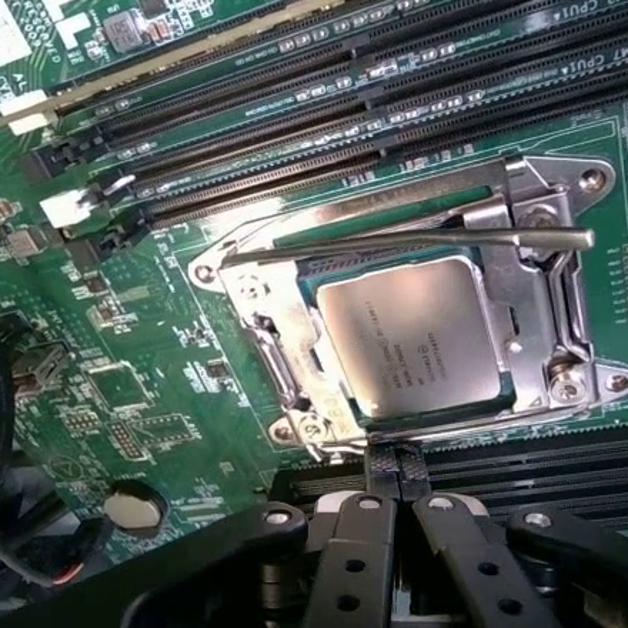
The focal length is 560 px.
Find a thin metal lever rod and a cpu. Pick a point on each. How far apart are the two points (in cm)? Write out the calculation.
Thin metal lever rod: at (463, 241), depth ~ 12.4 cm
Cpu: at (413, 336), depth ~ 13.7 cm
Gap in the image plane ~ 2.4 cm
Depth gap = 13.7 - 12.4 = 1.3 cm
Total distance = sqrt(gap in the image plane**2 + depth gap**2) = sqrt(2.4**2 + 1.3**2) = 2.7 cm
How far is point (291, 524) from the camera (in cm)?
9.9
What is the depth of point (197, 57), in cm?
11.7
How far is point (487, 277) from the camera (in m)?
0.128
